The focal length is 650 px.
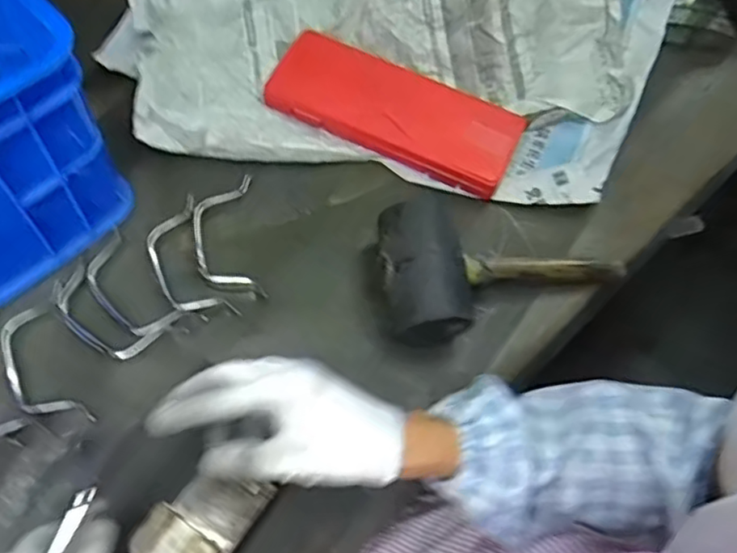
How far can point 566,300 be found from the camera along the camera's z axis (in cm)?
64.4

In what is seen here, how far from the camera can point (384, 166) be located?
654mm

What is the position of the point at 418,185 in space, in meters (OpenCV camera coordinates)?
(0.049, -0.091, 0.652)

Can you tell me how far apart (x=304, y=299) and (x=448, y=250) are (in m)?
0.134

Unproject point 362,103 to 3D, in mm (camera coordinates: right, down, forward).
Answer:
(-7, -171, 642)

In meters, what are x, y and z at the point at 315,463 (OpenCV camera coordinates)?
(-0.031, 0.108, 0.375)

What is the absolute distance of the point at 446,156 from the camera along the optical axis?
24.80 inches

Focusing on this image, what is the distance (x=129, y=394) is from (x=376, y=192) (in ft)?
0.942

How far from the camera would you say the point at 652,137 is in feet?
2.577

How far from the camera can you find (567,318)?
0.658m

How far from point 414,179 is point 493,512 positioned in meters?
0.353

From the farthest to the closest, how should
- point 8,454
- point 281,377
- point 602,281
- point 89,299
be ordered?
point 602,281 > point 89,299 > point 8,454 > point 281,377

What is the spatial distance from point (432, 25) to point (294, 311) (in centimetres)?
33.8

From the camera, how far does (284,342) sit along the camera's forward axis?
571 millimetres

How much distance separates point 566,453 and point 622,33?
0.462 metres

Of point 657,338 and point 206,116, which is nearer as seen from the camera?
point 206,116

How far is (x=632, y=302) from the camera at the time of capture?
1.657 metres

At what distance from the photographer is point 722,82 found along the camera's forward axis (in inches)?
29.81

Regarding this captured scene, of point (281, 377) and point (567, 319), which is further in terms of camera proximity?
point (567, 319)

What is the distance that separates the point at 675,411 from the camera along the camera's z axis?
0.449m

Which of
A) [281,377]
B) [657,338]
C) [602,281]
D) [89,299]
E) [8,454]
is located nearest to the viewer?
[281,377]

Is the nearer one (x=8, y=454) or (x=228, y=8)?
(x=8, y=454)

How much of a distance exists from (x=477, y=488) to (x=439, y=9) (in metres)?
0.490
